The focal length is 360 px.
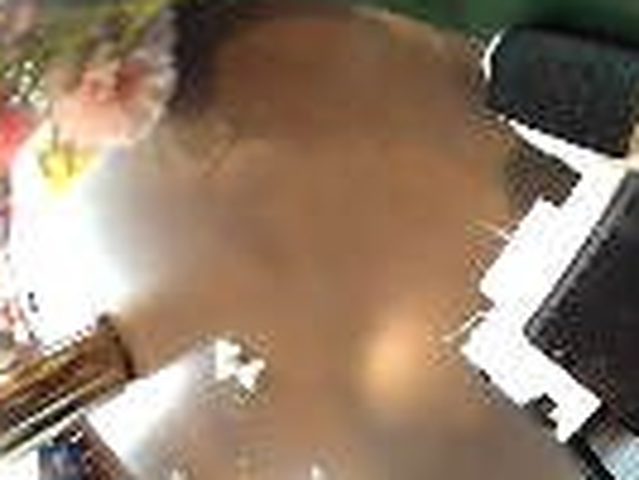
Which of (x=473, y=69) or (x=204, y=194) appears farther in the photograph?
(x=204, y=194)

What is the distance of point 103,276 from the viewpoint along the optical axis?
1.107ft

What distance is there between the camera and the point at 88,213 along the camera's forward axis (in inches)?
12.80

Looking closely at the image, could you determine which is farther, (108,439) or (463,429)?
(108,439)

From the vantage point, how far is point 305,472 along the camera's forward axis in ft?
0.76

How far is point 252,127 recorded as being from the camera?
19.0cm

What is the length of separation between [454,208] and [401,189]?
0.02m

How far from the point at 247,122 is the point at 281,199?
0.147 feet

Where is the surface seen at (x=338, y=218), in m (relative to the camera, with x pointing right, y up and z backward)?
(0.009, 0.010, -0.172)

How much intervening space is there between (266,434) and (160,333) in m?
0.12

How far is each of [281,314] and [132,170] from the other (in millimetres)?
162

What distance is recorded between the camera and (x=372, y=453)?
0.627 ft

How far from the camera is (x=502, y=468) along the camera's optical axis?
144mm

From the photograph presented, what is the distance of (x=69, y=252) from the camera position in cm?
38.0

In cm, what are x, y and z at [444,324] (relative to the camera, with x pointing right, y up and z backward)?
(5.5, -3.6, -15.1)

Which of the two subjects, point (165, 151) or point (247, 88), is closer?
point (247, 88)

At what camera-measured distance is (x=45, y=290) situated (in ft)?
1.58

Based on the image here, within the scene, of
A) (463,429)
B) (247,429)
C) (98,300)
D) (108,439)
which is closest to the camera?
(463,429)

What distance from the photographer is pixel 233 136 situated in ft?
0.65

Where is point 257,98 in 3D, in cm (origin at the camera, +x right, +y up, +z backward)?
(-3.2, 7.2, -18.4)

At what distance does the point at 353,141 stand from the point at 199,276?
0.14m

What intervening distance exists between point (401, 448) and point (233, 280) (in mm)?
142

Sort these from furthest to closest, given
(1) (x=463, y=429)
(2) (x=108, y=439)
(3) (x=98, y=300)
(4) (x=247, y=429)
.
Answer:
(2) (x=108, y=439), (3) (x=98, y=300), (4) (x=247, y=429), (1) (x=463, y=429)
